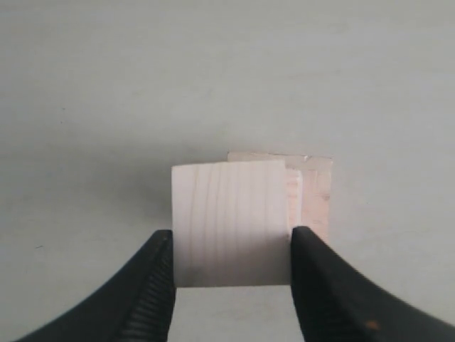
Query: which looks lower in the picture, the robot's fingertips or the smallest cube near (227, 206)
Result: The robot's fingertips are lower in the picture.
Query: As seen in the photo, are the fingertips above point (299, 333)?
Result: Yes.
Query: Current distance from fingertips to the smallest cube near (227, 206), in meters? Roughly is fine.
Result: That's about 0.02 m.
